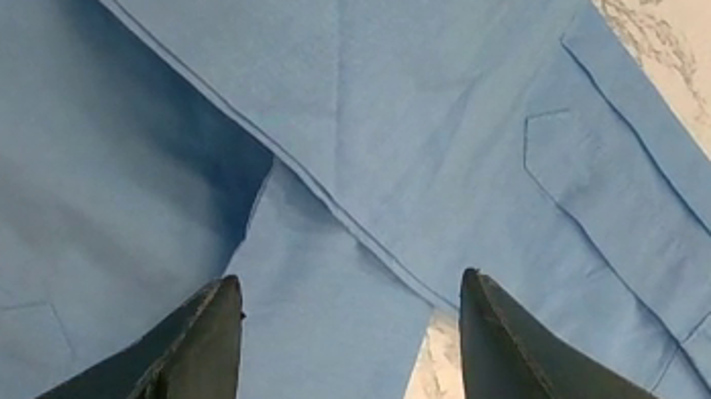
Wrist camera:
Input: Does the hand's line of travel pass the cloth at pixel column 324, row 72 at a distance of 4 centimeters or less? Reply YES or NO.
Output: YES
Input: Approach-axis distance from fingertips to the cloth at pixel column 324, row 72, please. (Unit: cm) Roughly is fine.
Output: 9 centimeters
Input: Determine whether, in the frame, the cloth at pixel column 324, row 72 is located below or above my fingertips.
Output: above
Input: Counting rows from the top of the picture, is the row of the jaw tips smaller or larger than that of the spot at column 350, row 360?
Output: smaller
